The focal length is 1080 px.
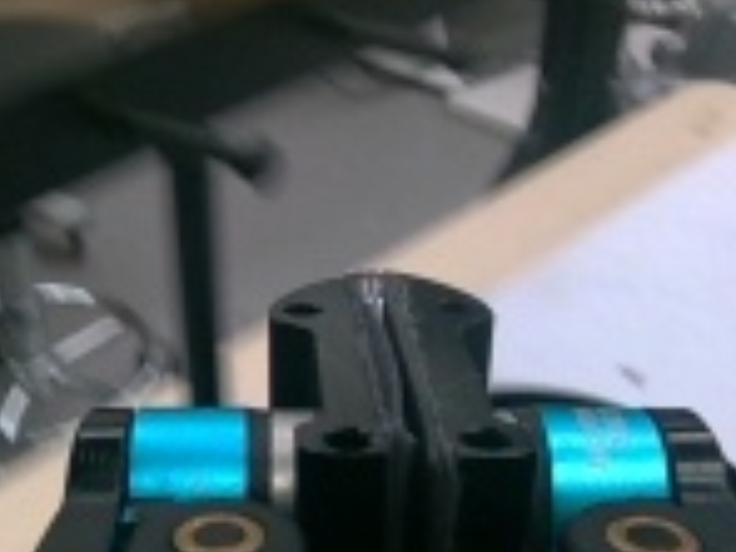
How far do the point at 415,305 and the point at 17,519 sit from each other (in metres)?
0.31

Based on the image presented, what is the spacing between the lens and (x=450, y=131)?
221.4 cm

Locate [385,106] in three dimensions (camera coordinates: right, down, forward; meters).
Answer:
(0.030, -0.354, 2.328)

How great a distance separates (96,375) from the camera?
1.37 m

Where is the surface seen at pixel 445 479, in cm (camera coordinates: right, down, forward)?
(0.6, 1.6, 8.2)

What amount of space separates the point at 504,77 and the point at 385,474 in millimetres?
2408

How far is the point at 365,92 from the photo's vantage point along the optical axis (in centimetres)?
239.8

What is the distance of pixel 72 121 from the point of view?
0.20m

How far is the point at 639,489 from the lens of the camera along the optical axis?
0.09m

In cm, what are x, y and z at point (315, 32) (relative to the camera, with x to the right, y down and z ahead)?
(-1.2, -5.2, 23.4)

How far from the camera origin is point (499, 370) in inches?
17.59

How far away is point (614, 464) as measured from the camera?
8.9 cm

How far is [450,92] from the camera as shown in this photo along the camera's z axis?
235.5cm

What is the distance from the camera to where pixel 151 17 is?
8.797 ft
